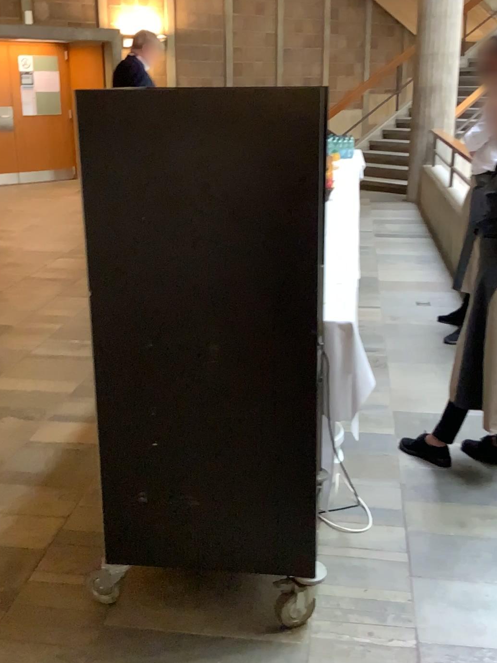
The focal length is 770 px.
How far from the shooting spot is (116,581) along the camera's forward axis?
94.4 inches

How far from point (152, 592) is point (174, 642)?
0.77 feet

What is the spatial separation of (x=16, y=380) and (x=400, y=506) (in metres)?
2.18

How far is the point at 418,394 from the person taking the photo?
12.7 ft

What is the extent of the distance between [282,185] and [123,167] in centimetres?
41

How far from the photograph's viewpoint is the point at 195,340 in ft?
6.77

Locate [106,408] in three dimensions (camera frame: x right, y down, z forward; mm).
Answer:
(-397, 215, 2154)

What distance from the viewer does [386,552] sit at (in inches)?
103

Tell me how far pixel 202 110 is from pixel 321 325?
648mm

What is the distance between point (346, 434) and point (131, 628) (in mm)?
1372

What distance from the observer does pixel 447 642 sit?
7.30 ft

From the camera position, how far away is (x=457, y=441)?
3235mm

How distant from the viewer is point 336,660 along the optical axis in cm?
216

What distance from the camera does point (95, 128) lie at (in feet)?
6.25

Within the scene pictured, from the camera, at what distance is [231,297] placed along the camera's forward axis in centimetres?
201

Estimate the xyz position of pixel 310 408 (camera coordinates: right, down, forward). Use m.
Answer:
(0.17, 0.21, 2.08)

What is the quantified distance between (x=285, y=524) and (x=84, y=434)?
1.54 m

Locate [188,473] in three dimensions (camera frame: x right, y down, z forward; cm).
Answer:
(-17, 40, 219)

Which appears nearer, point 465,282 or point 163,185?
point 163,185
